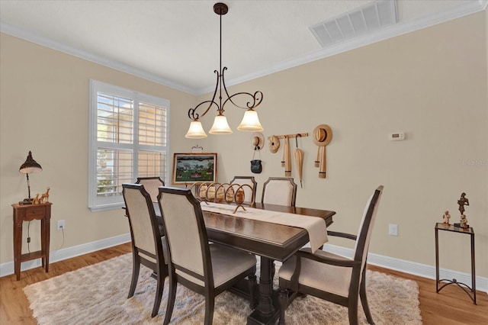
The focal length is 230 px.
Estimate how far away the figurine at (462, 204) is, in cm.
214.6
